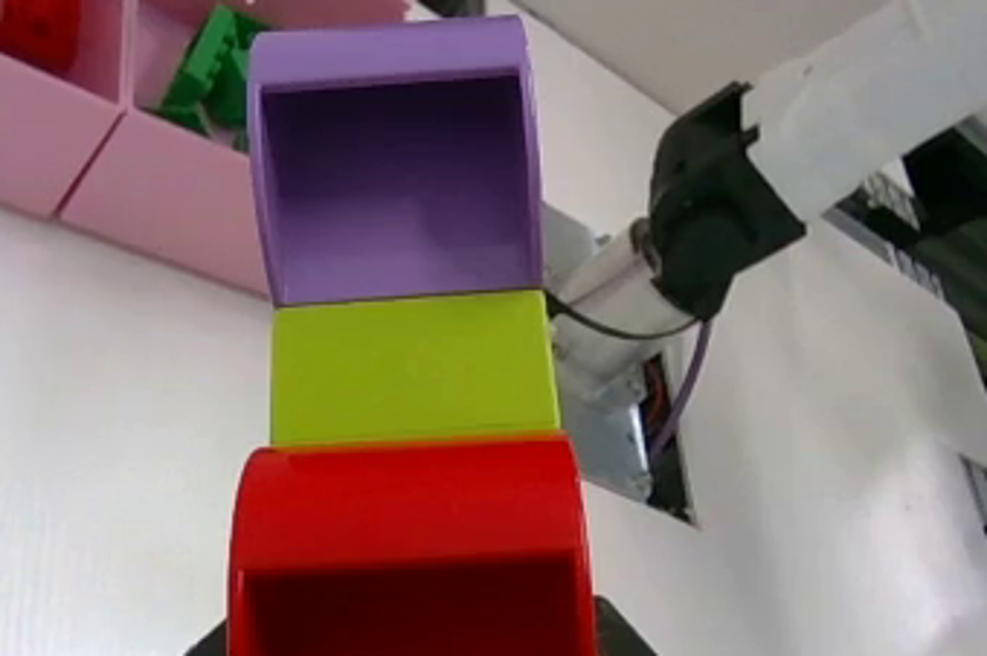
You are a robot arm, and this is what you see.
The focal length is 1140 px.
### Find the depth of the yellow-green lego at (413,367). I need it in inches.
Somewhere near 5.1 inches.

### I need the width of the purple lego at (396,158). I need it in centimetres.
Roughly 3.2 centimetres.

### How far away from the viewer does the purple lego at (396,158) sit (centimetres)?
The purple lego at (396,158) sits about 13.3 centimetres away.

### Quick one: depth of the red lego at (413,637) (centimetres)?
About 11.6 centimetres.

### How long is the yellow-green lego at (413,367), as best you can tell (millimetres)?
I'd guess 31 millimetres.

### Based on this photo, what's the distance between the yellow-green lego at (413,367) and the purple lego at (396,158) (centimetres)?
2.5 centimetres

